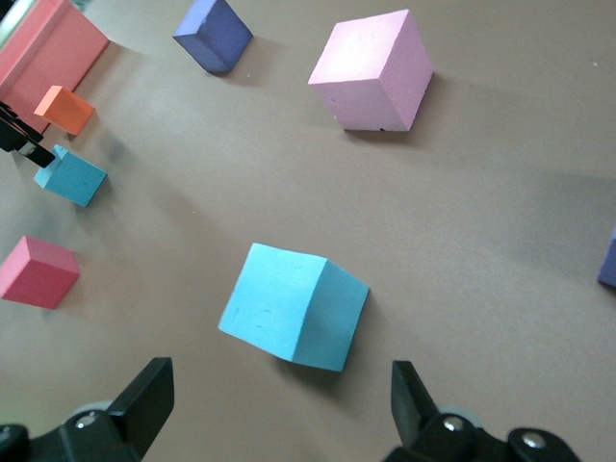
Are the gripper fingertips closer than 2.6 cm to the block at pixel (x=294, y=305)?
No.
